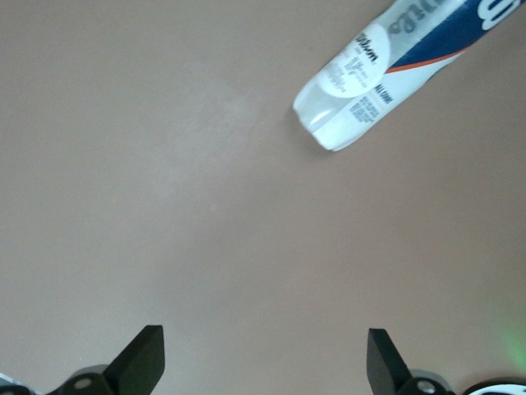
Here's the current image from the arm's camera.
Question: How much do I need to move up or down, in my own frame, to center the gripper on the plastic bottle near (x=419, y=36)? Measure in inches.
Answer: 7.8 inches up

Question: Along the line the hand is pointing, how far ahead of the fingertips does the plastic bottle near (x=419, y=36) lie? Measure in inches.
Answer: 5.2 inches

Question: How far left or right of the fingertips is the plastic bottle near (x=419, y=36)? Measure in inches.
Answer: 4.6 inches to the right

